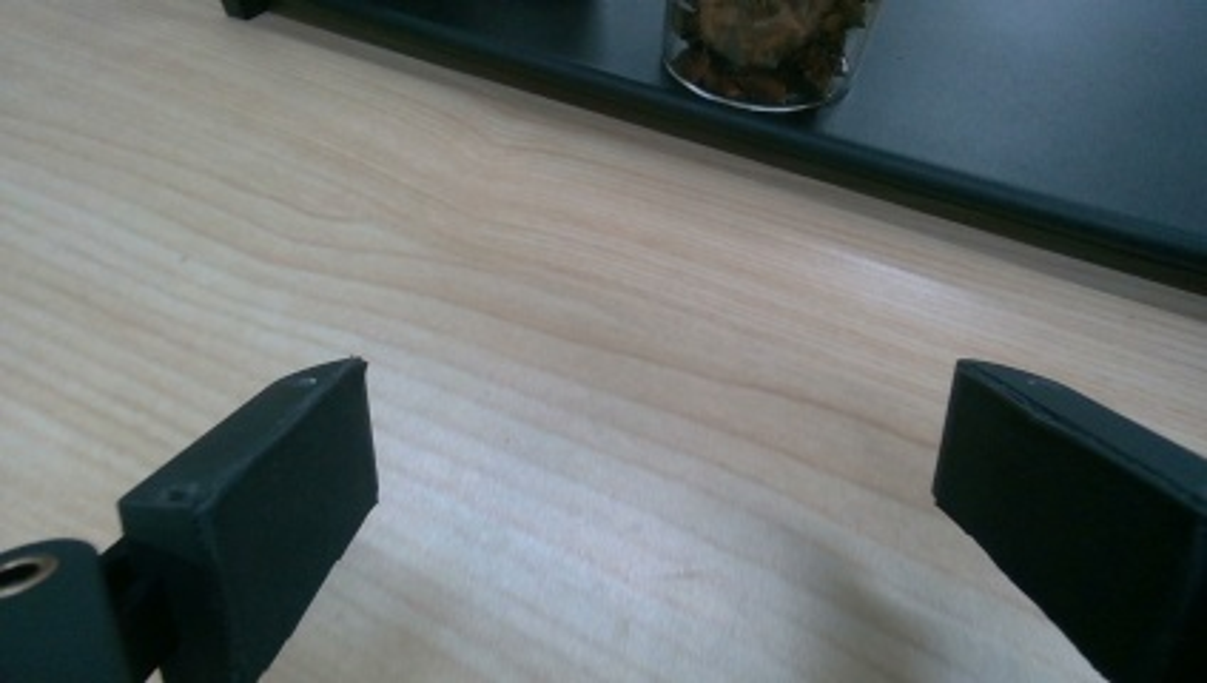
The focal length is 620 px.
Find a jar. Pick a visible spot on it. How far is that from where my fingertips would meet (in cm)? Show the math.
Where the fingertips would meet: pixel (651, 377), depth: about 11.2 cm
Jar: pixel (761, 52), depth: about 17.5 cm
Forward = object depth - fingertip depth = 17.5 - 11.2 = 6.3 cm
Right of the fingertips: about 3.6 cm
Down from the fingertips: about -8.8 cm
Distance = sqrt(forward^2 + right^2 + down^2) = sqrt(6.3^2 + 3.6^2 + (-8.8)^2) = 11.4 cm
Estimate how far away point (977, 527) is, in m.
0.085
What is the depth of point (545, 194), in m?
0.173
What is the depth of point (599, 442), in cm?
12.7
